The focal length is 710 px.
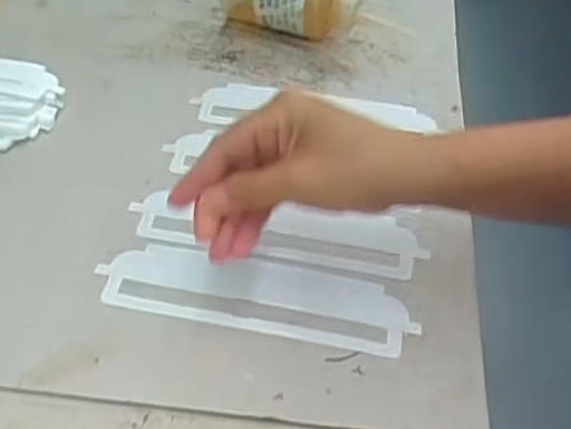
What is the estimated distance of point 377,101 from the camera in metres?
0.551

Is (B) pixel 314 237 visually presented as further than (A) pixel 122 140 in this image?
No

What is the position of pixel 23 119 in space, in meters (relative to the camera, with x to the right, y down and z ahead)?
(-0.186, -0.067, 0.508)

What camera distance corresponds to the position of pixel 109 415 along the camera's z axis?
14.41 inches

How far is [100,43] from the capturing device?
59.8 cm

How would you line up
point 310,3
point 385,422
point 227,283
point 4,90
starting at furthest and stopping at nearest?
point 310,3 → point 4,90 → point 227,283 → point 385,422

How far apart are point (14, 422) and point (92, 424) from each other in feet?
0.129

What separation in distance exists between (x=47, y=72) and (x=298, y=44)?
0.200 meters

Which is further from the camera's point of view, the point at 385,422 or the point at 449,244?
the point at 449,244

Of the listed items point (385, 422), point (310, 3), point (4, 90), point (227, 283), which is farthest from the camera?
point (310, 3)

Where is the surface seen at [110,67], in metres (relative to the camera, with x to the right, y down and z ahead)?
(-0.141, -0.118, 0.578)

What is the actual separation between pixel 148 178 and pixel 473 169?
225 mm

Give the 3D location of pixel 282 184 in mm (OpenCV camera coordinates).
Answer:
(-1, -15, 373)

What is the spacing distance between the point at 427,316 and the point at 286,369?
0.092 meters

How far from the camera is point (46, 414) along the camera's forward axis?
1.193 ft

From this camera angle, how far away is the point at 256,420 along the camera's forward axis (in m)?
0.366

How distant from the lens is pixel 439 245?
0.455m

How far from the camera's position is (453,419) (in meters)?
0.365

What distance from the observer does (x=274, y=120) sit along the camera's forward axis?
0.362 m

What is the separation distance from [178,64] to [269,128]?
0.774 ft

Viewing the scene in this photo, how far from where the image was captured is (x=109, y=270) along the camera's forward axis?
1.407ft

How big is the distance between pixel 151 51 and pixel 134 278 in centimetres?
24.0

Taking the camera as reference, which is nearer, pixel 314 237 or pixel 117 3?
pixel 314 237
